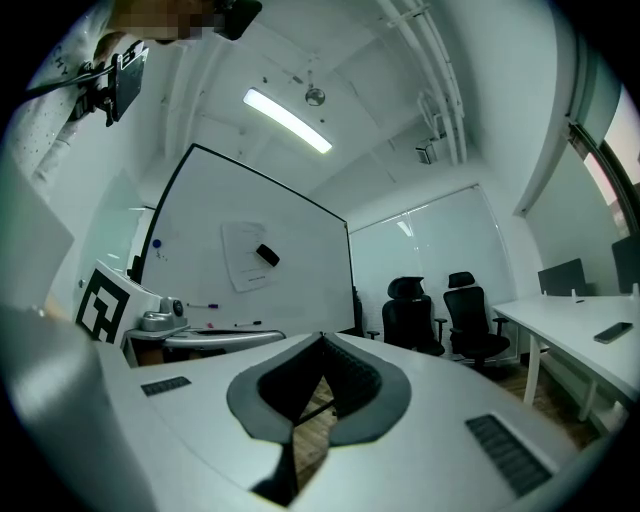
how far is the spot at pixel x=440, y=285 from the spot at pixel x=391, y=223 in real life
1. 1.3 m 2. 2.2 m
1. 1.3 m
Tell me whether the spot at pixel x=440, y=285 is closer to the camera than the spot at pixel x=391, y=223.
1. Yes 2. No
1. Yes
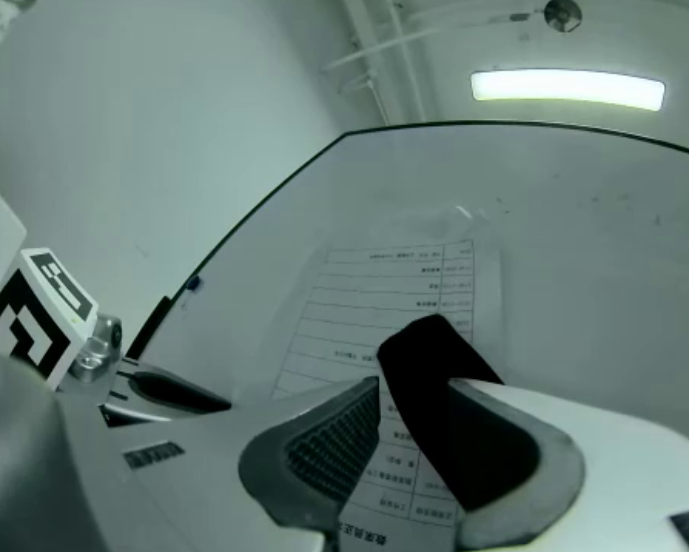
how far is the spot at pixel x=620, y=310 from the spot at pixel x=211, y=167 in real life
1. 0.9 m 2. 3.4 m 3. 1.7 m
3. 1.7 m
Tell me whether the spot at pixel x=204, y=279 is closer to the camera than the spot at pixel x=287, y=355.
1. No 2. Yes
1. No
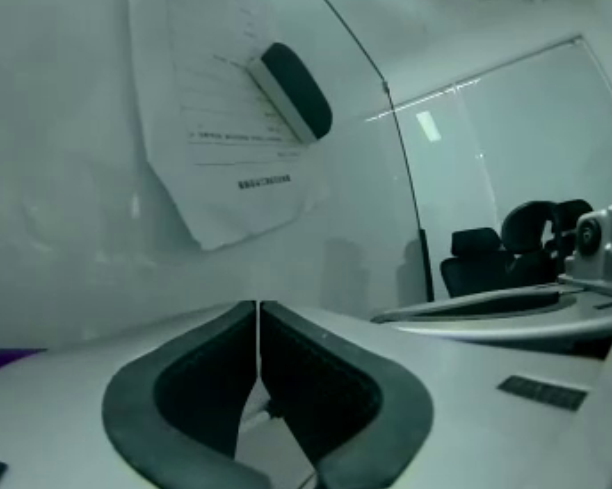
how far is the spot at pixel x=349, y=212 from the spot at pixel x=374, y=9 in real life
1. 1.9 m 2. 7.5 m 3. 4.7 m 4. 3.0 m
4. 3.0 m
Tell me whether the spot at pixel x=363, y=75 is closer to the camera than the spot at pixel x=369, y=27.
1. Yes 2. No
1. Yes
